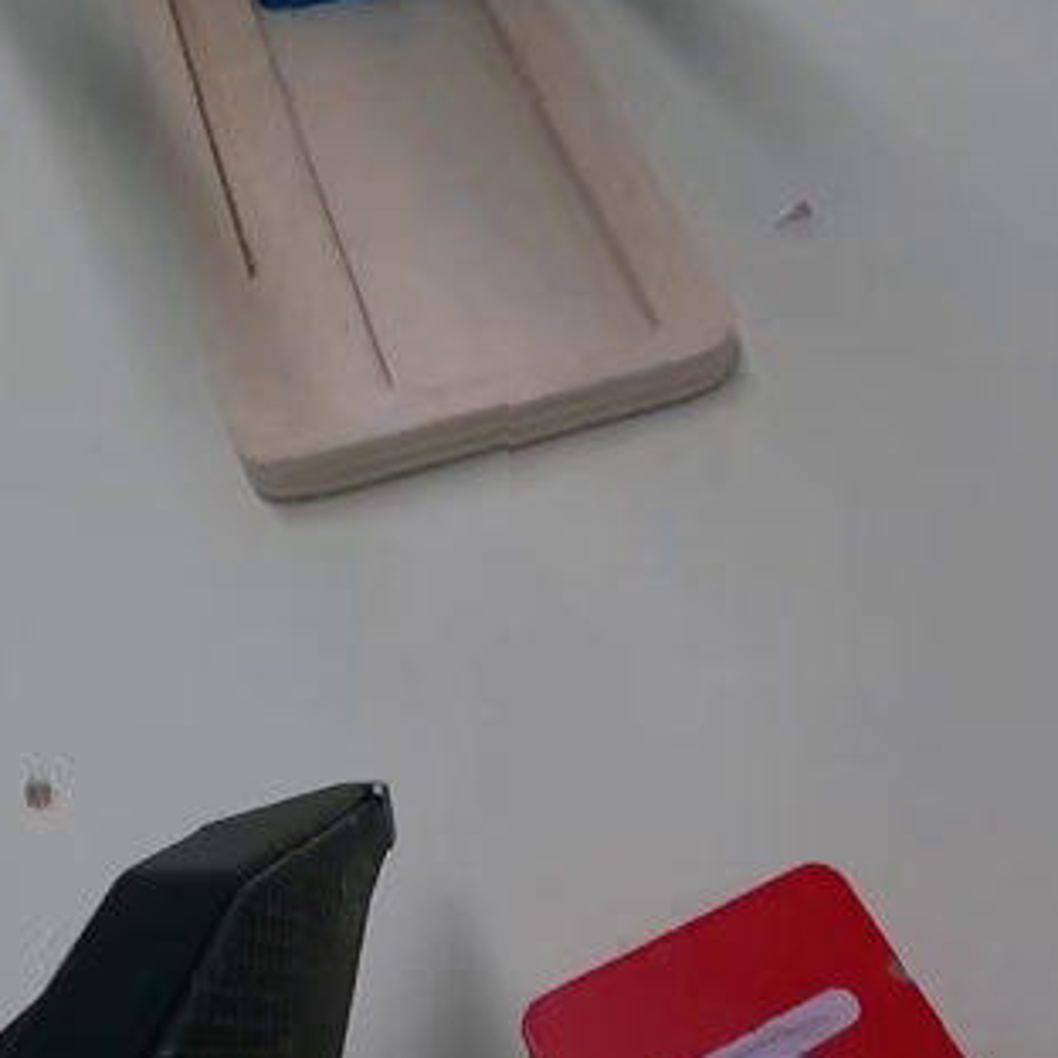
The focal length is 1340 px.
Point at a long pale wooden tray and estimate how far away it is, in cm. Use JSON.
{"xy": [449, 266], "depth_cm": 16.8}
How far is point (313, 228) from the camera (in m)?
0.169
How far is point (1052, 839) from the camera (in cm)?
13.2
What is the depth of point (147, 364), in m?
0.162
